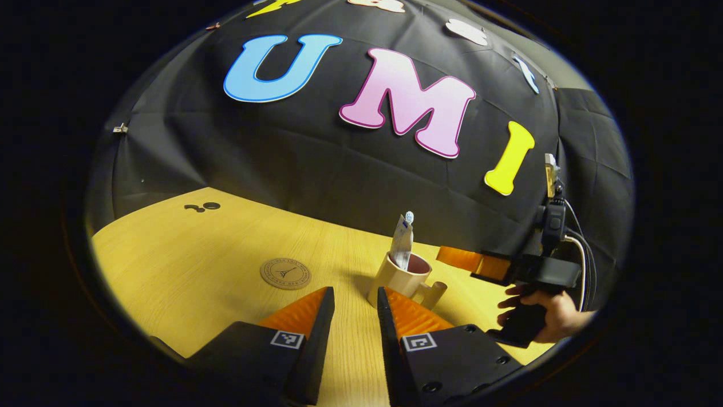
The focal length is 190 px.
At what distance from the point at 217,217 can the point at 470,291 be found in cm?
69.5

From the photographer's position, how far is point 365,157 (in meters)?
0.475

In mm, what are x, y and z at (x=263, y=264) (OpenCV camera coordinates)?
(-178, 124, 281)

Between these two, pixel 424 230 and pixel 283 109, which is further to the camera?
pixel 424 230

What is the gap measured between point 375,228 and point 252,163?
18.30 inches

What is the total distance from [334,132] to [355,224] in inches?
13.05

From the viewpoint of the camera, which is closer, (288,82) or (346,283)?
(346,283)

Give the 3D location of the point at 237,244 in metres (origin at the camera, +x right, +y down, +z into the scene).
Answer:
(-0.252, 0.093, 0.304)

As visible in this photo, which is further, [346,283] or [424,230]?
[424,230]

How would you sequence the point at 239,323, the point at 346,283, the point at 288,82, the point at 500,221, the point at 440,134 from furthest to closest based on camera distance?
1. the point at 500,221
2. the point at 440,134
3. the point at 288,82
4. the point at 346,283
5. the point at 239,323

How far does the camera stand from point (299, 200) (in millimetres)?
556

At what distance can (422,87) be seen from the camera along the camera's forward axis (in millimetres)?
387

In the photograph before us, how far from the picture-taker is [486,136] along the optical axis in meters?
0.454

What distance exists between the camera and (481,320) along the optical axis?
9.89 inches

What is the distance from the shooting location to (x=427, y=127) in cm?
43.8

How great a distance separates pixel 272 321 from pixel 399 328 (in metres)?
0.076

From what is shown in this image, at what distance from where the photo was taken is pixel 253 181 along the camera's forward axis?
510 millimetres

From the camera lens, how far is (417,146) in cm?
46.4

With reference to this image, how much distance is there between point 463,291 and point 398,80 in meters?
0.646

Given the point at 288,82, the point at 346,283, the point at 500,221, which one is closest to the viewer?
the point at 346,283

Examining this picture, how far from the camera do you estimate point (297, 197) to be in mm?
549

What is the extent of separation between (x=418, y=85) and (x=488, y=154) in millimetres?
332

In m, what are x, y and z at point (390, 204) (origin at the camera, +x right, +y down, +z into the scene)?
(0.087, 0.002, 0.554)
